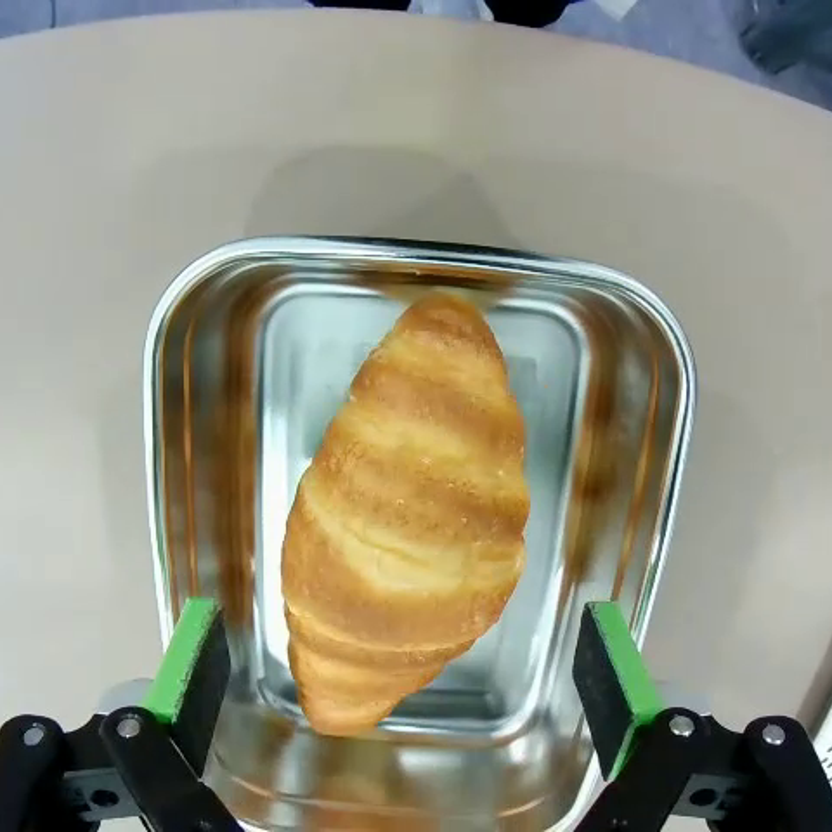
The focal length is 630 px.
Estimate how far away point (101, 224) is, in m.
0.181
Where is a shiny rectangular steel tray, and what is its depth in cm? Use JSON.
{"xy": [200, 312], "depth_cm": 14.8}
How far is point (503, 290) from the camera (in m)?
0.176
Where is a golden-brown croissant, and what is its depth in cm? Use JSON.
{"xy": [409, 512], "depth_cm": 15.5}
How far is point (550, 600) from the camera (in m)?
0.206
